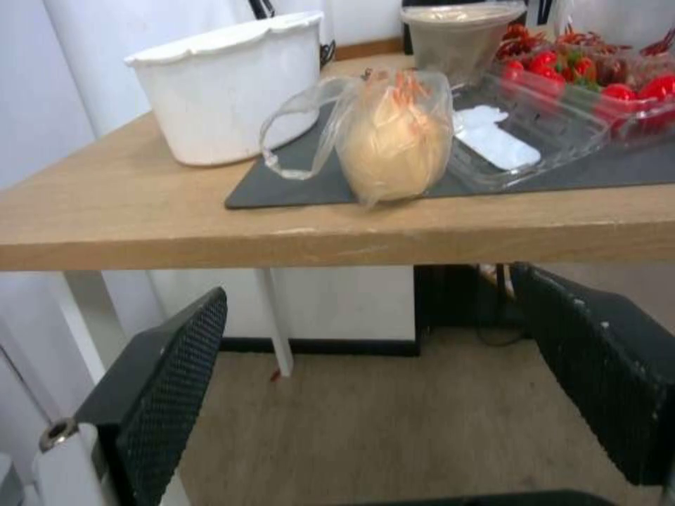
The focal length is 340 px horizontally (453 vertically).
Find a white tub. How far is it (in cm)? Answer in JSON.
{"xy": [211, 85], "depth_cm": 32.7}
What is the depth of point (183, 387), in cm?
9.1
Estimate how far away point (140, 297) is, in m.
1.123
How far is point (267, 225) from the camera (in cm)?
26.4
